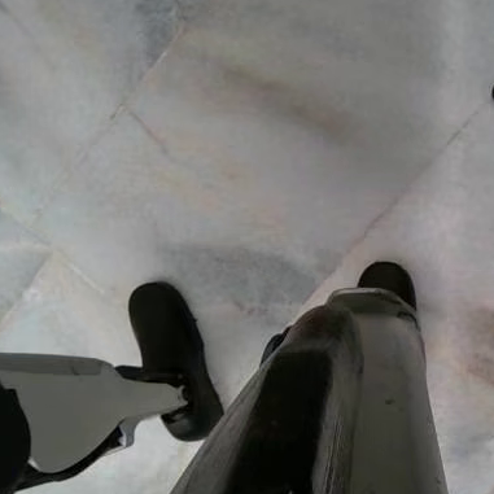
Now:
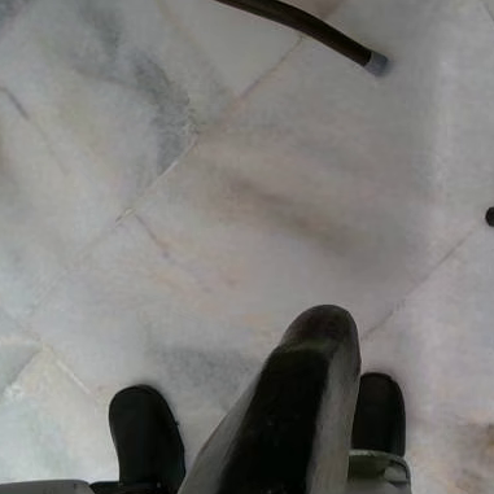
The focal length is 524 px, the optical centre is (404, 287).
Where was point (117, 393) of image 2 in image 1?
[134, 290]
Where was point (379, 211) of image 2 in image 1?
[379, 94]
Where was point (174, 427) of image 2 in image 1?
[192, 323]
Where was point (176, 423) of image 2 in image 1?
[194, 319]
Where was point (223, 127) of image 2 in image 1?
[211, 11]
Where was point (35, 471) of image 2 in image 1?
hidden
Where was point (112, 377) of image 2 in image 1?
[125, 277]
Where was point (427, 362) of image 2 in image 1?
[435, 249]
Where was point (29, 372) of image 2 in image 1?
[44, 276]
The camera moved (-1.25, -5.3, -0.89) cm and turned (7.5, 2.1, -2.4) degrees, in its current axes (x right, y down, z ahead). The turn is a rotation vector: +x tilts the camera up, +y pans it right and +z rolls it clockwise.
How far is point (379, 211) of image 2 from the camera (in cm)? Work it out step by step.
Match in image 1: (379, 94)
Lens distortion: small
With the camera's turn undone = (379, 94) rotated by (-7.5, -2.1, 2.4) degrees = (367, 167)
Parallax in y = 167 - 211 = -44 px
Pixels from centre = 167 - 287 = -120 px
Depth = (focal length * move down - pixels from centre * move ahead) / parallax = (524 * (-5.3) - (-120) * (-0.89)) / (-44) = (-2777.2 - 106.8) / (-44) = -2884 / (-44) = 65.5 cm
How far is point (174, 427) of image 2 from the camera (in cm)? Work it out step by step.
Match in image 1: (192, 323)
Lens distortion: small
With the camera's turn undone = (192, 323) rotated by (-7.5, -2.1, 2.4) degrees = (163, 384)
Parallax in y = 384 - 427 = -43 px
Pixels from centre = 384 - 287 = 97 px
Depth = (focal length * move down - pixels from centre * move ahead) / parallax = (524 * (-5.3) - 97 * (-0.89)) / (-43) = (-2777.2 - (-86.33)) / (-43) = -2690.87 / (-43) = 62.6 cm
